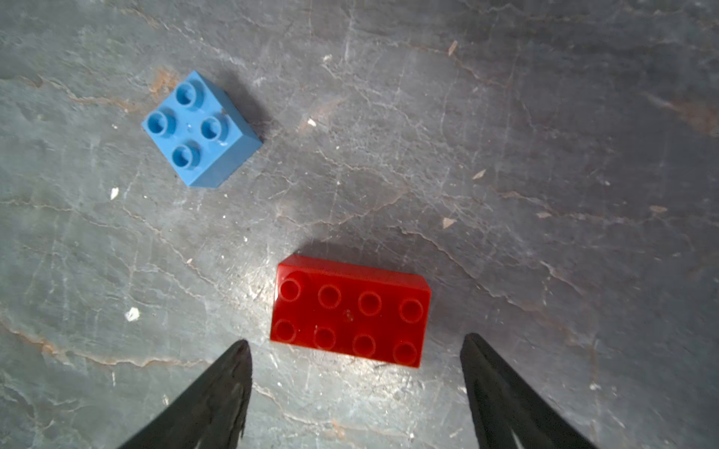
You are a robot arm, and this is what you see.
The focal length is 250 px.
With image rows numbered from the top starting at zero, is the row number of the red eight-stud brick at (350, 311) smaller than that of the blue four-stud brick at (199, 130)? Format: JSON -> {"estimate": "no"}
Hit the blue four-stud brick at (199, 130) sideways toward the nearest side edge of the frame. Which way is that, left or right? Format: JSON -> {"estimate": "left"}
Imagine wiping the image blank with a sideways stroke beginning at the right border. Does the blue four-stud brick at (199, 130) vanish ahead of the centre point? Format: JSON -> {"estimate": "no"}
